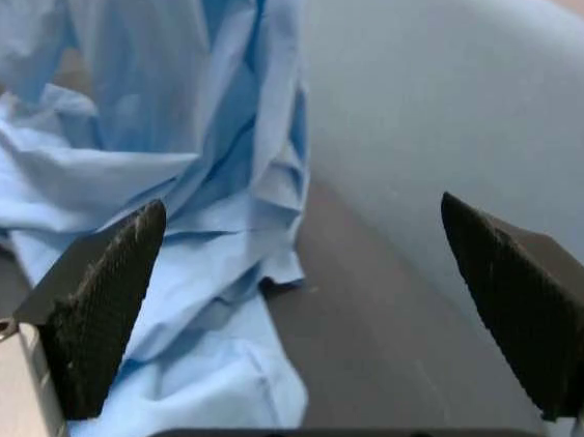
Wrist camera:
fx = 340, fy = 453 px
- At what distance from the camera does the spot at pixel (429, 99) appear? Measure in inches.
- Its depth is about 23.5 in.
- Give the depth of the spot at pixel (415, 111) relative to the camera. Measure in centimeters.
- Maybe 61.2 cm.
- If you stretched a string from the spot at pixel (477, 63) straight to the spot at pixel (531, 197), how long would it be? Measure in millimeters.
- About 182 mm, straight-line.
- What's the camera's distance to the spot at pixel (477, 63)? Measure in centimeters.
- 55.4 cm, roughly.
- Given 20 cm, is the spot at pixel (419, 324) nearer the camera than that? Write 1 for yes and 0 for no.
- 0
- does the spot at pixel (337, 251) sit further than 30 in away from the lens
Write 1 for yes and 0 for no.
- 0
